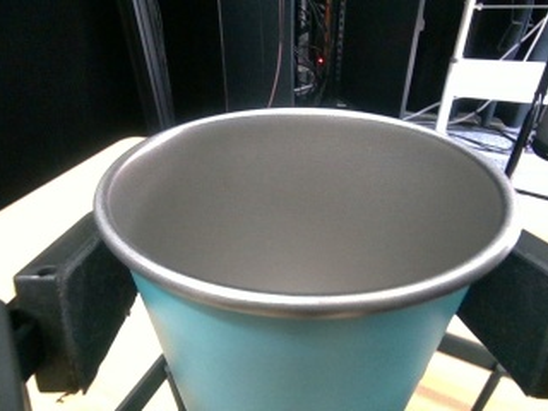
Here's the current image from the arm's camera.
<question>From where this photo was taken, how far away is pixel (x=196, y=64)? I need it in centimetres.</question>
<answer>136.1 centimetres</answer>
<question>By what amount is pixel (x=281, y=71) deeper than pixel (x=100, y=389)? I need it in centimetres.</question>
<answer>115.2 centimetres</answer>
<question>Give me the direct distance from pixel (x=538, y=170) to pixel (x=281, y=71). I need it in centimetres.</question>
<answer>109.5 centimetres</answer>
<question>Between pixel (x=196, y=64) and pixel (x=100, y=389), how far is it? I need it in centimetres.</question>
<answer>131.8 centimetres</answer>
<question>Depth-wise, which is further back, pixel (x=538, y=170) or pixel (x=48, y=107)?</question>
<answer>pixel (x=538, y=170)</answer>
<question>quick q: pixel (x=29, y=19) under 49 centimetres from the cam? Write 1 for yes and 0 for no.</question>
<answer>0</answer>
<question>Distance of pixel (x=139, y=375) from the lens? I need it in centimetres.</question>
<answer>23.0 centimetres</answer>
